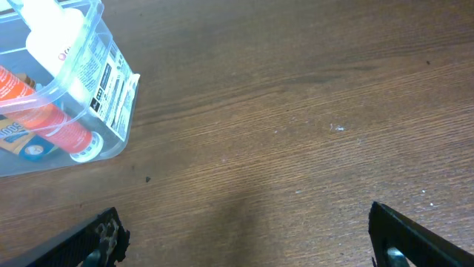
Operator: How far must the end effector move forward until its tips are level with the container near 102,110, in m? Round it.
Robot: 0.13 metres more.
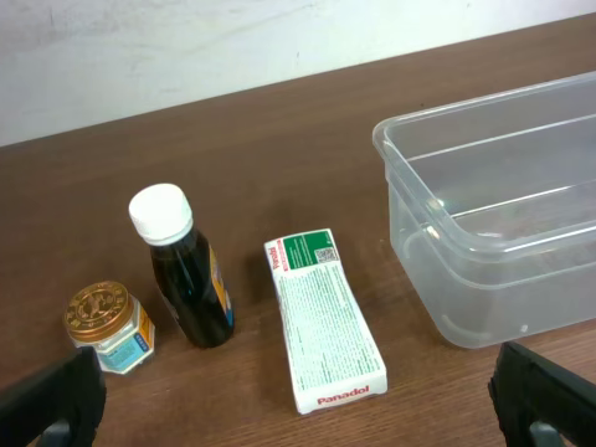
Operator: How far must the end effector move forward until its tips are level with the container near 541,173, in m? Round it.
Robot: 0.24 metres more.
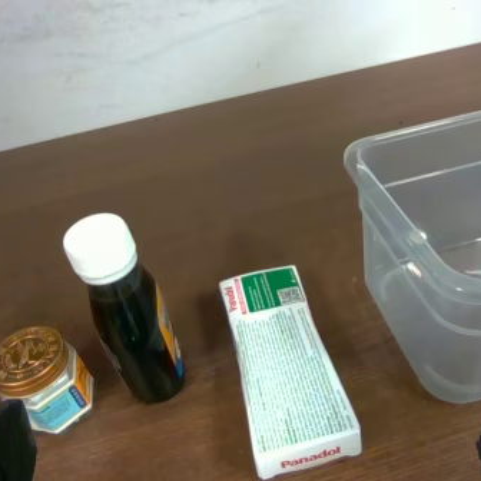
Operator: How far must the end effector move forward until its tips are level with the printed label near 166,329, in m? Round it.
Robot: 0.14 metres more.
